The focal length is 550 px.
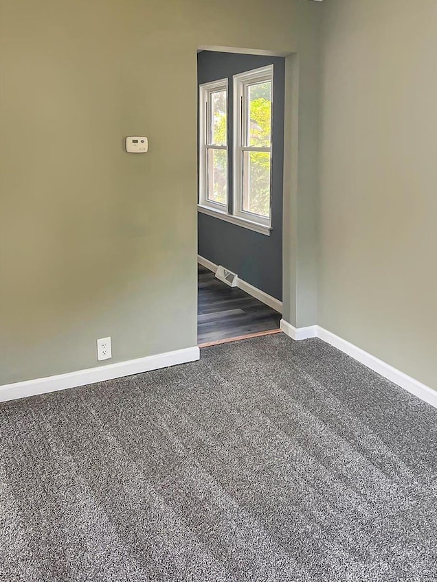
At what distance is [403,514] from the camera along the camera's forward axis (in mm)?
2202

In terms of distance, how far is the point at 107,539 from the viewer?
6.81ft

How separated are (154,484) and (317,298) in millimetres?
2078

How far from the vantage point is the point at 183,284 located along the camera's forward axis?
354cm

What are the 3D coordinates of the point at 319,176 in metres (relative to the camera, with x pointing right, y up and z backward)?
(0.71, 0.80, -3.83)

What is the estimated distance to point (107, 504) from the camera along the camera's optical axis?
2.27 metres

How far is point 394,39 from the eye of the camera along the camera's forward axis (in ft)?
9.99

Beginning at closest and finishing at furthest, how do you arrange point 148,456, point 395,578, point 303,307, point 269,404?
point 395,578 < point 148,456 < point 269,404 < point 303,307

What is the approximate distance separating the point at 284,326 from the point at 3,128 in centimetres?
236

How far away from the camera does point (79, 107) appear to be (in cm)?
301

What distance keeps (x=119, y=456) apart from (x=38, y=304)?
1.04 metres

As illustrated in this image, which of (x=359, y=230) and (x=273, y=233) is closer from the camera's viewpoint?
(x=359, y=230)

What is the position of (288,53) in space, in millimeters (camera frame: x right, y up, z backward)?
(464, 1569, -3608)

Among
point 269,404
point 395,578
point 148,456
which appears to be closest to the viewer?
point 395,578

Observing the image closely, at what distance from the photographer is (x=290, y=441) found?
2.73 metres

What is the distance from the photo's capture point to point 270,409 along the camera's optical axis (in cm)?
305

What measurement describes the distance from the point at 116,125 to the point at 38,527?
2.12m

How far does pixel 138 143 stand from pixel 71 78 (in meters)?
0.49

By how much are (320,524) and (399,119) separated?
2181mm

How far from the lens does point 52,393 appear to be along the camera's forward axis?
10.6 feet

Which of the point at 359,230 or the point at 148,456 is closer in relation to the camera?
the point at 148,456

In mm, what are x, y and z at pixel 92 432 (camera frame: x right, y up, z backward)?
(-649, -727, -2821)

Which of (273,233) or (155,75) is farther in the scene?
(273,233)
